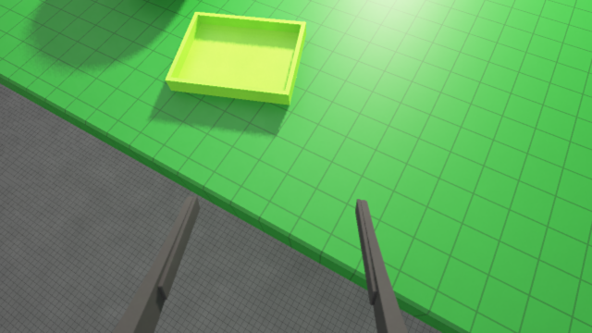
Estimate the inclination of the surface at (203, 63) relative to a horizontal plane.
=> 0 deg
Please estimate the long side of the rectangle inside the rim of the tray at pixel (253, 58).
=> 3.1 in
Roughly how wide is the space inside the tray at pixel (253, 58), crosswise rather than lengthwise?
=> 2.4 in
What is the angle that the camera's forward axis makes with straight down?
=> 26 deg
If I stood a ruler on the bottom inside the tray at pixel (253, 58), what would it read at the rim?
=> 0.3 in
